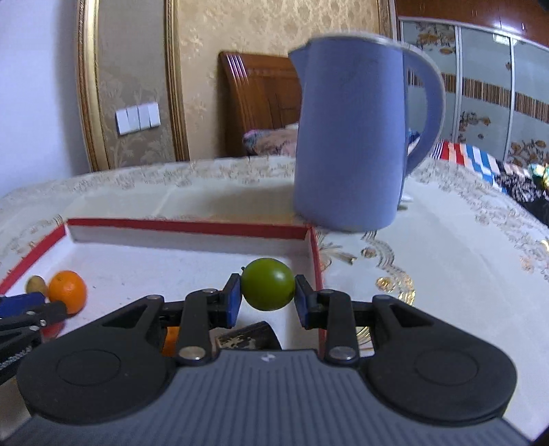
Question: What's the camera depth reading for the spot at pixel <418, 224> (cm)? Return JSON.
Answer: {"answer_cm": 29.7}

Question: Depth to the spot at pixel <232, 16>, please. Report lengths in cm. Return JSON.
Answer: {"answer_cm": 94.7}

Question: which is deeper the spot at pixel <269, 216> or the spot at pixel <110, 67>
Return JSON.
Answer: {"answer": "spot at pixel <110, 67>"}

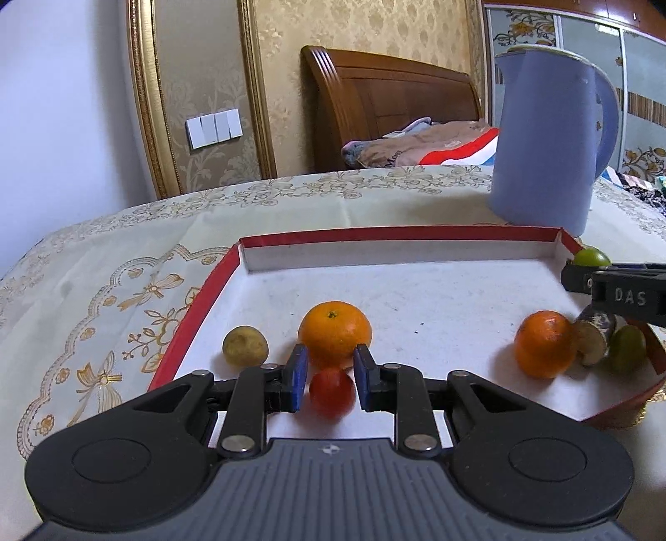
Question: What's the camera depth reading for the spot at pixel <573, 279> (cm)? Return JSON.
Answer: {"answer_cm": 15.9}

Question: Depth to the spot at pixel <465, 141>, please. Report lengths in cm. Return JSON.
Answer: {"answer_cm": 118.3}

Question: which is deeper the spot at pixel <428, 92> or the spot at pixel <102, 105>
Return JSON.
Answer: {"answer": "spot at pixel <428, 92>"}

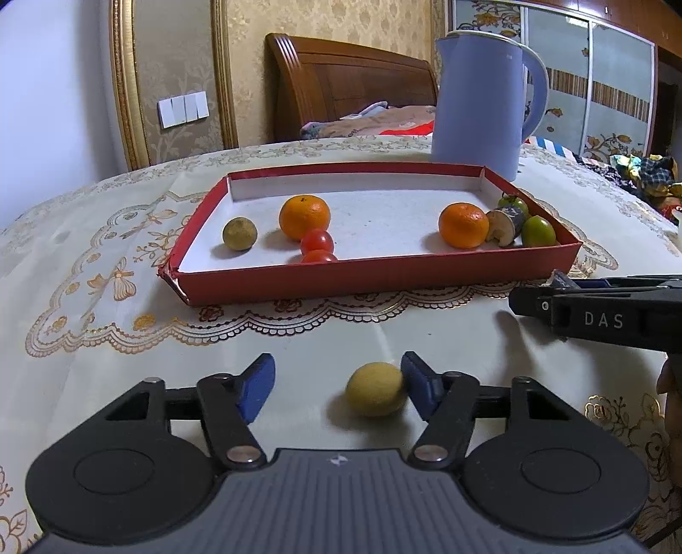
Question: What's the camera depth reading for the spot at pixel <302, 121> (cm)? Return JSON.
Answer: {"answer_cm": 109.0}

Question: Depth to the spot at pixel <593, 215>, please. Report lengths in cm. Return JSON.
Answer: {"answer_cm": 33.9}

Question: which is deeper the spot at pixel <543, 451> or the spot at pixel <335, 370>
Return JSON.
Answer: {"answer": "spot at pixel <335, 370>"}

